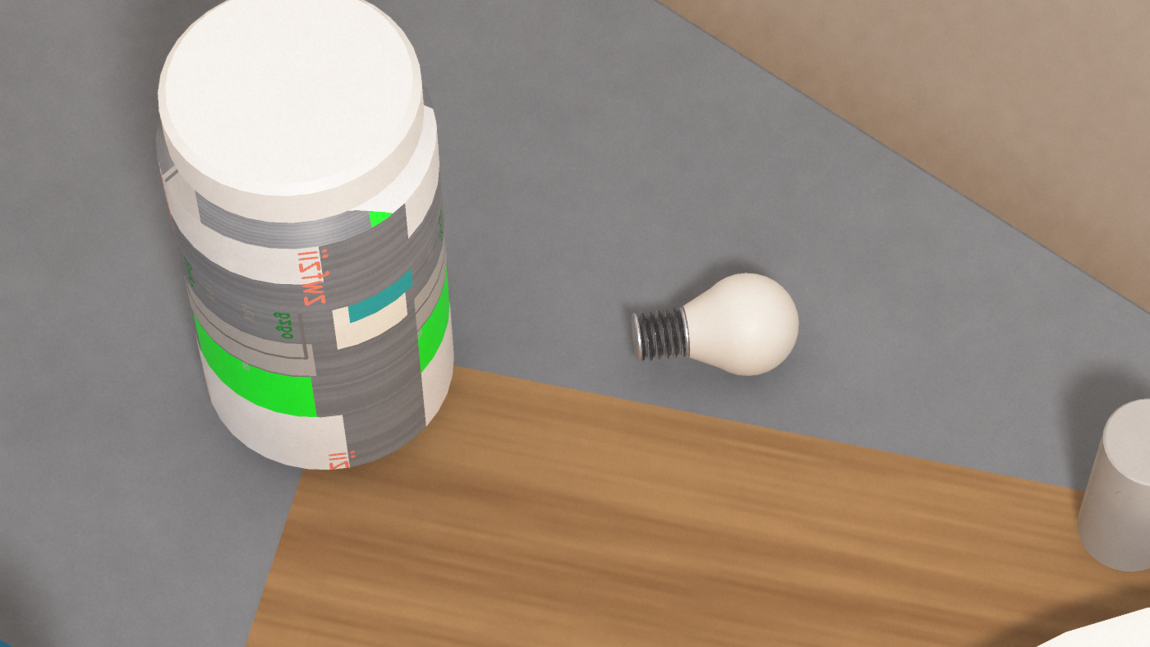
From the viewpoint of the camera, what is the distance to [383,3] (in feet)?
2.83

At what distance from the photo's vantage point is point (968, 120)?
1451 millimetres

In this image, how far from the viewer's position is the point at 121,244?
2.675 feet

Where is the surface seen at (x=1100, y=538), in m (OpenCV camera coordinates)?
(0.136, 0.056, 0.750)

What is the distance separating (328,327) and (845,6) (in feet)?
2.58

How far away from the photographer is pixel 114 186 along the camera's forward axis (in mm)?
826

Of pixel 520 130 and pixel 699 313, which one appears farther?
pixel 520 130

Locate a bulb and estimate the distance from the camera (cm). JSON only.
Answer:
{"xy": [724, 327], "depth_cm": 77.1}

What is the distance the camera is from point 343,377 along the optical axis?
2.397 feet

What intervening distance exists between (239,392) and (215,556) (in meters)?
0.05

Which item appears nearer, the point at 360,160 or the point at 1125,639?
the point at 360,160

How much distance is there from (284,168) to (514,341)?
14.5cm

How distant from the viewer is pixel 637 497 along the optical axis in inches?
30.34

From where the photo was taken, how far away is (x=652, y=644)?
0.75m

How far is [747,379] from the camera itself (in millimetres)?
790

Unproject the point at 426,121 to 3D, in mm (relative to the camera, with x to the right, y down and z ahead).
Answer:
(-36, -49, 696)

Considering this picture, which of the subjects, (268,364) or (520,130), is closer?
(268,364)

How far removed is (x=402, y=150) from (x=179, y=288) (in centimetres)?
15.1
